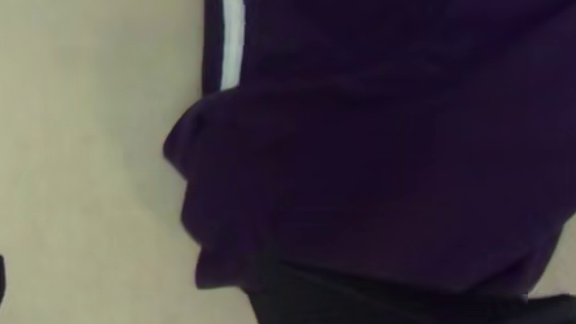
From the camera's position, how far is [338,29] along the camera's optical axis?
0.188 meters

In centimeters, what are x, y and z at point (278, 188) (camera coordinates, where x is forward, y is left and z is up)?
(18.7, 0.4, -1.1)

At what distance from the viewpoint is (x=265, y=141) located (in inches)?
7.36

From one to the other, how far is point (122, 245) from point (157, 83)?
7.9 cm

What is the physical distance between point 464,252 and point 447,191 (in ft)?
0.097

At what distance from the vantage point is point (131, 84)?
0.198m

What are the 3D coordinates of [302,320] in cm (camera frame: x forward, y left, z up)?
(9.2, -0.5, -3.3)

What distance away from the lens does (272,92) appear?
0.187 metres

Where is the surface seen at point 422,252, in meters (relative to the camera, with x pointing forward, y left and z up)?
(0.196, -0.064, -0.039)

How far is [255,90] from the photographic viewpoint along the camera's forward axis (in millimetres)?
186

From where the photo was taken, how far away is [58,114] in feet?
0.647

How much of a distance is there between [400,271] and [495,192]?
0.190 ft

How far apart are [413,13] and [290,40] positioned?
0.059 m

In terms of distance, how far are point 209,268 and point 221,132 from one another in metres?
0.059

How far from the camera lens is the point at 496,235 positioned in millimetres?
197

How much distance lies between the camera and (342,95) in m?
0.189

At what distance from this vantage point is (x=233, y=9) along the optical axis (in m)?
0.195

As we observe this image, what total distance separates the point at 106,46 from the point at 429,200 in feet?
0.548
